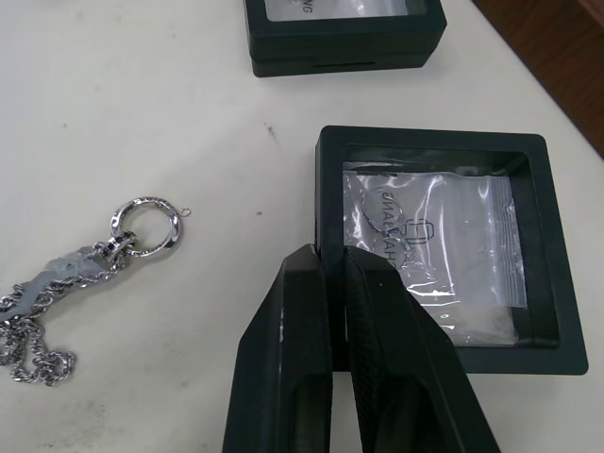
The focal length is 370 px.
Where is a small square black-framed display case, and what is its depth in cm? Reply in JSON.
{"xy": [290, 44], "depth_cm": 11.8}
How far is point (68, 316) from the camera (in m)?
0.100
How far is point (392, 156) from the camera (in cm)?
10.9
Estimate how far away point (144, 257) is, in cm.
10.6
